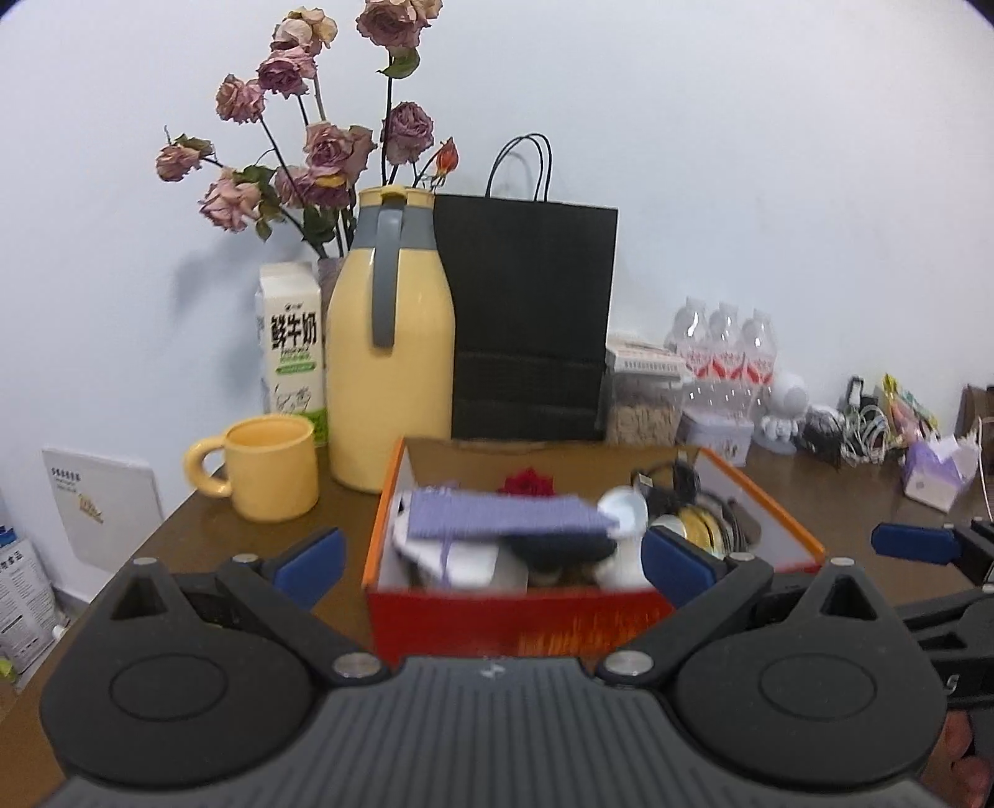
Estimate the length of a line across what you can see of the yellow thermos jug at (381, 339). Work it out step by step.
Actual size ~ 13.4 cm
Opposite edges: (325, 339), (454, 339)
Size in pixels = 454 - 325 = 129 px
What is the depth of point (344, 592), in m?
0.326
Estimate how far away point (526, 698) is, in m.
0.052
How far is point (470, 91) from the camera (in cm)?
56.8
